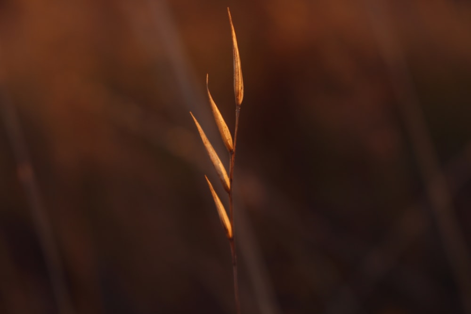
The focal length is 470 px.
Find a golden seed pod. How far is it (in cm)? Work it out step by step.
Location: (236, 66)
Opposite edges: (228, 7), (239, 104)
Size in pixels = sqrt((239 - 228)^2 + (104 - 7)^2) = 98 px
Real size: about 2.5 cm
Depth = focal length * real size / size in pixels = 470 * 2.5 / 98 = 12.0 cm
